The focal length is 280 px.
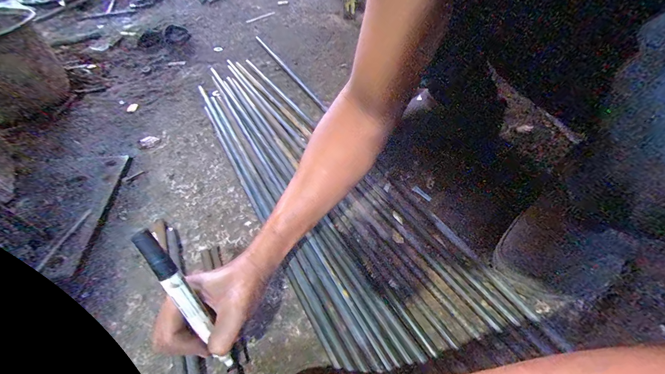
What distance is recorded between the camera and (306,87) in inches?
25.18

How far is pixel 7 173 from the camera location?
1.331 feet

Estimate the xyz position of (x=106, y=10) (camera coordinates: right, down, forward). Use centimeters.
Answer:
(-79.2, -62.1, 99.8)

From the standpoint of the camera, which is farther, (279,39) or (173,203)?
(279,39)

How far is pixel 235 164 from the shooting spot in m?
0.47

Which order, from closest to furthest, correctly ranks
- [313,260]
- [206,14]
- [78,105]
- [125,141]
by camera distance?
[313,260] < [125,141] < [78,105] < [206,14]

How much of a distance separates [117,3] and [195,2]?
33.1 cm

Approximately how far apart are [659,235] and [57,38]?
137.1 cm

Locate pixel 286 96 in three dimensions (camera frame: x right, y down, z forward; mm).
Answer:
(-98, -193, 604)

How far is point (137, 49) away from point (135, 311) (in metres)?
0.79

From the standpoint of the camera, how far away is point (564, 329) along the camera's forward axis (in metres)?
0.32

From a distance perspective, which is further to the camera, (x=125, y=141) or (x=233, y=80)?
(x=233, y=80)

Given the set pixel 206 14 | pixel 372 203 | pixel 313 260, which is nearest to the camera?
pixel 313 260

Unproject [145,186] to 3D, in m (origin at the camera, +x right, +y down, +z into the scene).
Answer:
(-0.298, 0.000, 0.455)

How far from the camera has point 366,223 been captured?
1.320ft

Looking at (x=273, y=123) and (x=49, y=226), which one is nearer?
(x=49, y=226)

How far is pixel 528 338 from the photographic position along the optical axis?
32.2 cm

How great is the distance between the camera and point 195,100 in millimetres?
619

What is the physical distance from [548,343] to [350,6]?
89.3 cm

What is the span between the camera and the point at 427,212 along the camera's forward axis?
1.430 ft

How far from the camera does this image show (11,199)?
0.39 meters

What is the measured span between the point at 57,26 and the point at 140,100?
24.17 inches

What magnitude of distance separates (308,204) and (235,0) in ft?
3.18
